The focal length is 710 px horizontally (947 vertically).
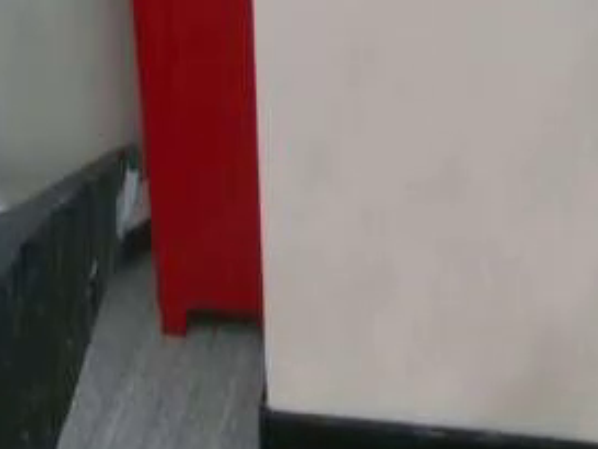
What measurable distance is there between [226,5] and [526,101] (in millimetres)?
335

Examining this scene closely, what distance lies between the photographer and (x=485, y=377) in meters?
0.738

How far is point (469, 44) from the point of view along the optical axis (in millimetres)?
608

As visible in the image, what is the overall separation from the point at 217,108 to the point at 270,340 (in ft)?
0.684

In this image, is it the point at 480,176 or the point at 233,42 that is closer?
the point at 480,176

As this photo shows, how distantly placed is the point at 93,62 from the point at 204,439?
372mm

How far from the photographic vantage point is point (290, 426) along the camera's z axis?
79.6 cm

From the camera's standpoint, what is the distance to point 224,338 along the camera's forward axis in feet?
3.139

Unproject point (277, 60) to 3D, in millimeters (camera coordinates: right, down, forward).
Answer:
(-18, -113, 645)

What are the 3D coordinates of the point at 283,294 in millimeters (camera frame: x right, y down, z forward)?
(-13, 54, 741)

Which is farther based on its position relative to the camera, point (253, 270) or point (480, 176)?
point (253, 270)

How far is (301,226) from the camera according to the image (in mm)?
708

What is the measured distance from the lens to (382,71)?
0.631 metres

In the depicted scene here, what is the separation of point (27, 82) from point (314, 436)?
47.6cm

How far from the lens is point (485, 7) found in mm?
593

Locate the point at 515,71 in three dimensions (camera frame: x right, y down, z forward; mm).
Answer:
(194, -102, 608)

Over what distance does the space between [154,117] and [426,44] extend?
354 mm

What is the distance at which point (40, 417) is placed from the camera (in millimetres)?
98

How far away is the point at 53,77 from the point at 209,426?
14.64 inches

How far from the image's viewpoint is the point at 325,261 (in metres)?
0.718
